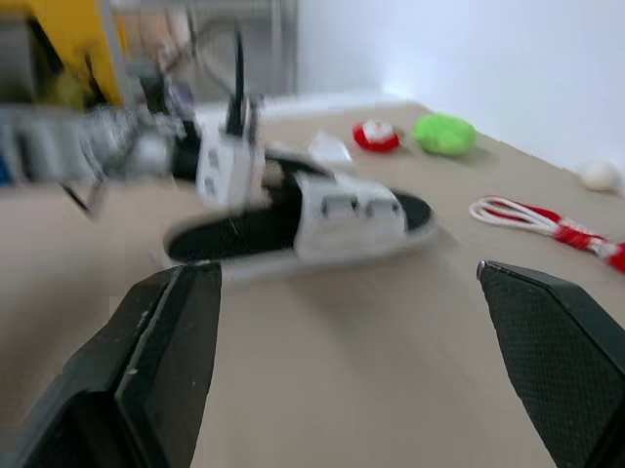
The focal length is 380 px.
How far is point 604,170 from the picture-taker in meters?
0.51

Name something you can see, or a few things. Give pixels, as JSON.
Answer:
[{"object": "sandal", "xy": [302, 216]}]

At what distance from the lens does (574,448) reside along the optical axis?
0.07 m

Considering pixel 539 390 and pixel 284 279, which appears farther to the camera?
pixel 284 279

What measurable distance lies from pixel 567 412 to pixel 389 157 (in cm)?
55.0

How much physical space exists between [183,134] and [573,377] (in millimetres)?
308

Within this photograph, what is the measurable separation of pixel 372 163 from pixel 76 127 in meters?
0.39

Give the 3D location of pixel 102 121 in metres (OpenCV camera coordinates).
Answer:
(-0.165, -0.088, 0.295)

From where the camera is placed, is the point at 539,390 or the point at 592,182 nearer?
the point at 539,390

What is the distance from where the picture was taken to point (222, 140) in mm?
283

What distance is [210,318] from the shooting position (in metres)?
0.09

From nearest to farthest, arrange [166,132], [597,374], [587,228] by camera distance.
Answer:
1. [597,374]
2. [166,132]
3. [587,228]

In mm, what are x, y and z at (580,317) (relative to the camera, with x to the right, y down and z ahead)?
(48, 15, 67)

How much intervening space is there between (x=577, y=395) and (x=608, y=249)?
1.300 feet

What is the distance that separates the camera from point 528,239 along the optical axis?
0.41 m

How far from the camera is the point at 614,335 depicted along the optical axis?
6.2 centimetres

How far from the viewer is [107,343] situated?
6.1 centimetres

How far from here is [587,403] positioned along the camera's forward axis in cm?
6.3
